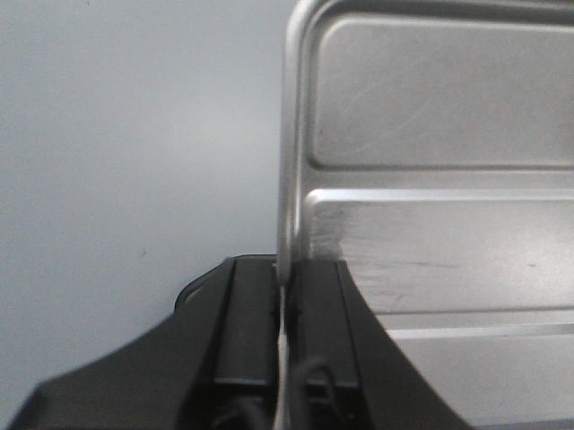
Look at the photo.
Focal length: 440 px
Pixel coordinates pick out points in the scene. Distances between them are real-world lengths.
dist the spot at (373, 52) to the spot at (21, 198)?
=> Approximately 106.2 centimetres
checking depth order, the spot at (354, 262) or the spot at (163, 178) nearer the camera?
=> The spot at (354, 262)
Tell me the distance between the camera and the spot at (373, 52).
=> Approximately 12.3 centimetres
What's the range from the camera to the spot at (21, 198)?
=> Approximately 100.0 centimetres
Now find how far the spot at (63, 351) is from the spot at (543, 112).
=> Approximately 106.0 centimetres
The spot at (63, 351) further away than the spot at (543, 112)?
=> Yes
